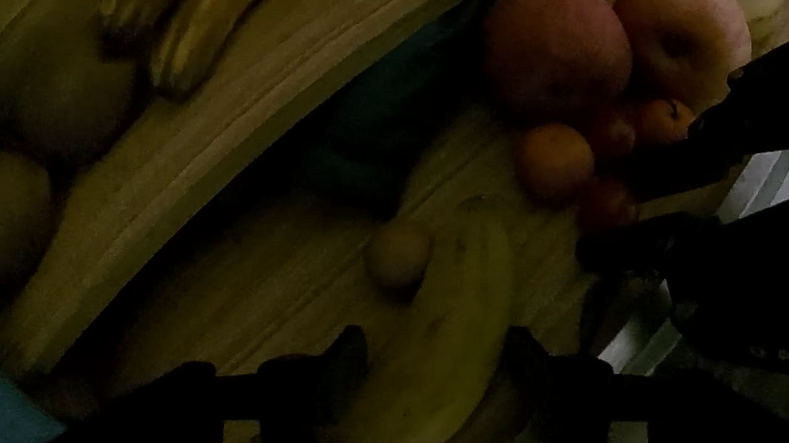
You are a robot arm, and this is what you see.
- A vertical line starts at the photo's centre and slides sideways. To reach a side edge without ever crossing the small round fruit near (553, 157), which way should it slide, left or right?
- Left
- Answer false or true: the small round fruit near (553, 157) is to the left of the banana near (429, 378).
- False
